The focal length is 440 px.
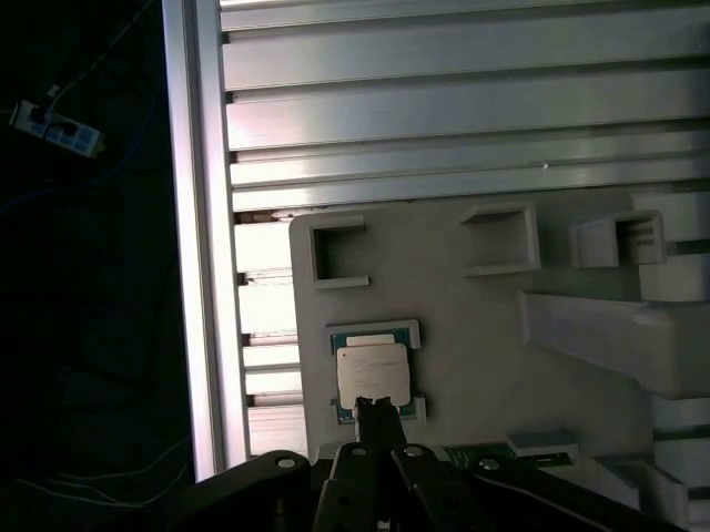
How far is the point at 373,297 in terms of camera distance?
278 millimetres

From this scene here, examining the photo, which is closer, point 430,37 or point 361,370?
point 361,370

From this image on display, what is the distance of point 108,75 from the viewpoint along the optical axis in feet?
3.717

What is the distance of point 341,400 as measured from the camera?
0.264m

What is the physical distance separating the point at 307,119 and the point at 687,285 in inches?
10.49

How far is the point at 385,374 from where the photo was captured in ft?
0.860

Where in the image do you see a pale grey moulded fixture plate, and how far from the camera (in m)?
[476, 331], 0.276 m

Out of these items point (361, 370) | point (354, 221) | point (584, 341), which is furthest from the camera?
point (361, 370)

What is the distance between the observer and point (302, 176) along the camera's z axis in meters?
0.286

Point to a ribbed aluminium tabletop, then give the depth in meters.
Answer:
[444,121], 0.283 meters

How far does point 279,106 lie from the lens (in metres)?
0.286

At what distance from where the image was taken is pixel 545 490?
0.314 ft

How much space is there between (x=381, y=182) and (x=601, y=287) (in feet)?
0.509

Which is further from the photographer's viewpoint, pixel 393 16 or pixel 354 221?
pixel 393 16

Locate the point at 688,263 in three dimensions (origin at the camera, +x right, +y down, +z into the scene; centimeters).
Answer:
(21.5, -0.7, 27.8)

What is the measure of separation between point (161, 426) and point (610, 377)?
111.3 centimetres

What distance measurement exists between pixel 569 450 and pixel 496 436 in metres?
0.042

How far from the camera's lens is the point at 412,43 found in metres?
0.283

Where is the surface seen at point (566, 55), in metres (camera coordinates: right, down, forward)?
(0.138, -0.141, 0.280)
